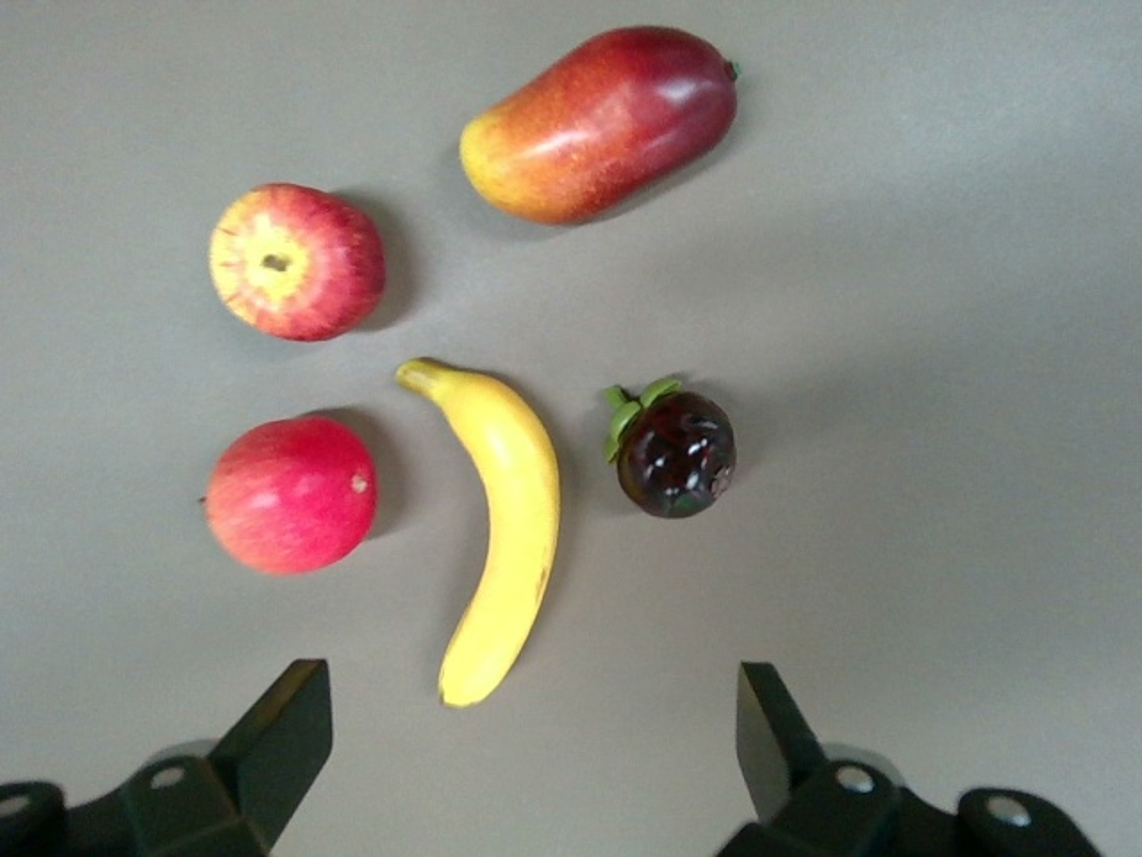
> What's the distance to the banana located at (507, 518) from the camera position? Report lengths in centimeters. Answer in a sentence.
Seen from the camera, the banana located at (507, 518) lies at a depth of 34.2 cm.
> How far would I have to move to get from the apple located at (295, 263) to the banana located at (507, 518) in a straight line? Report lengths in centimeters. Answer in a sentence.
The Euclidean distance from the apple located at (295, 263) to the banana located at (507, 518) measures 15.1 cm.
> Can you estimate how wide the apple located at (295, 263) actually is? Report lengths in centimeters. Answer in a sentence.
The physical width of the apple located at (295, 263) comes out to 7.3 cm.
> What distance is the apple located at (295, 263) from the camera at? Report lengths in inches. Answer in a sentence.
In this image, the depth of the apple located at (295, 263) is roughly 11.5 in.
